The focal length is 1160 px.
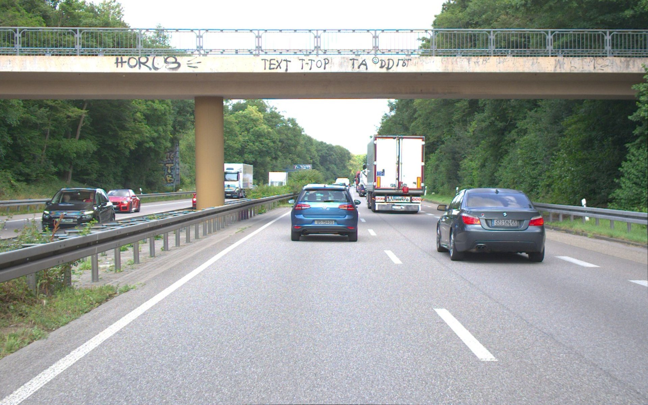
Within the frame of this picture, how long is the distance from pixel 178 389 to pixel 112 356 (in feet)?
5.71

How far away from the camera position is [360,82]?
43221 mm

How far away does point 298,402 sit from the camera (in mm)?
8011

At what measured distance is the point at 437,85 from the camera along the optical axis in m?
43.3

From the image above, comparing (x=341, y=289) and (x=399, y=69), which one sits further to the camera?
(x=399, y=69)

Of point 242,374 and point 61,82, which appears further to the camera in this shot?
point 61,82

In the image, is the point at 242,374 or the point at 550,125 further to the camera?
the point at 550,125

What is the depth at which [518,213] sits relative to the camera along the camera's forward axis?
2118cm

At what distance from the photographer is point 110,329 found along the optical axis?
465 inches

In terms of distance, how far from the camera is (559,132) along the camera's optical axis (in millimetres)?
62271

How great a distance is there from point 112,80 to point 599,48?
21.2 meters

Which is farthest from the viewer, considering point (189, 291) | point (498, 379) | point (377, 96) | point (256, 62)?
point (377, 96)

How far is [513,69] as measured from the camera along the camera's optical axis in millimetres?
41394

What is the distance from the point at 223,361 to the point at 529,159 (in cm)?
6022

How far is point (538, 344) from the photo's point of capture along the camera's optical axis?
11.3m

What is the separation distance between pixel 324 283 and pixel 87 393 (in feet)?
31.3

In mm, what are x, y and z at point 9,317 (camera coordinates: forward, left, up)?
(12024, 3243, -1234)

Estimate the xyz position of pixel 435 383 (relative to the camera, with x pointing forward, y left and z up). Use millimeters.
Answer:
(8914, -877, -1414)

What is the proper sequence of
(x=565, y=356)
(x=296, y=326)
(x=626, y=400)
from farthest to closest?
1. (x=296, y=326)
2. (x=565, y=356)
3. (x=626, y=400)

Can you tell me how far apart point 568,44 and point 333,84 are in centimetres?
1206

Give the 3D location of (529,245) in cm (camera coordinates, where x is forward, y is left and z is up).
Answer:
(2115, -380, -85)

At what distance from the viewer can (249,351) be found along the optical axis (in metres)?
10.4

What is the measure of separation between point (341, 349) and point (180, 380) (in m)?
2.20
